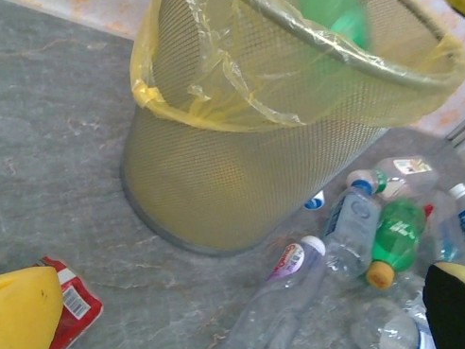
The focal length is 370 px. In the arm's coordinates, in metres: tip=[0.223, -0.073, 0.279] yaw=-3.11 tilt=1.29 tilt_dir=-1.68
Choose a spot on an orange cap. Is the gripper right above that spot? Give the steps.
Orange cap: at (379, 275)
Going straight down, the gripper lands: below the picture
Error right in the picture ≈ 0.300 m
Error up in the picture ≈ 0.176 m
Picture right, in the arm's axes = (cos(yaw), sin(yaw)) = (cos(-3.11), sin(-3.11)) = (-1.000, -0.032)
Picture up, in the arm's axes = (-sin(yaw), cos(yaw)) = (0.032, -1.000)
Move = error right × picture right + error up × picture up = 0.300 × (-1.000, -0.032) + 0.176 × (0.032, -1.000) = (-0.294, -0.186) m
New position = tip + move = (0.223, -0.073) + (-0.294, -0.186) = (-0.071, -0.259) m
Length of the move = √((-0.294)² + (-0.186)²) = 0.348 m
Lined up (within 0.02 m)? 0.348 ≥ 0.02, so no
